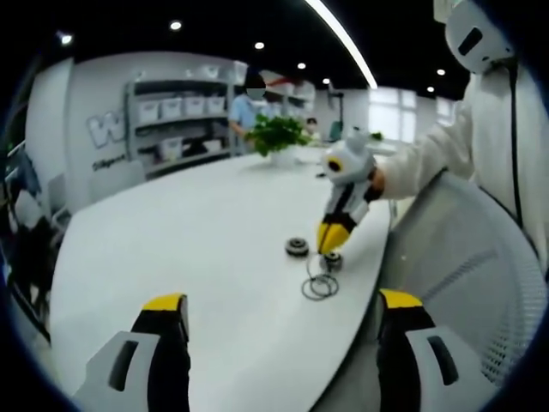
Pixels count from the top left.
(1) What's the distance from my viewpoint to point (177, 293)? [centimeters] Number only.
Solution: 23
(2) What's the distance from my viewpoint to point (175, 130)? [centimeters] Number only.
Solution: 224
(3) What's the distance from my viewpoint to point (352, 111)? [centimeters] Number only.
Solution: 434
(4) What's the distance from my viewpoint to point (338, 162)? [centimeters] Number only.
Solution: 26
(5) What's the distance from my viewpoint to point (411, 115)? [centimeters] Number only.
Solution: 340
(6) What's the distance from my viewpoint to point (174, 139)? [centimeters] Number only.
Solution: 198
(7) How far into the scene is point (280, 331), counting from the camera? [centimeters] Number only.
Solution: 19
(8) Between point (411, 115) and point (280, 331), how far is it? [centimeters] Number only.
Solution: 545
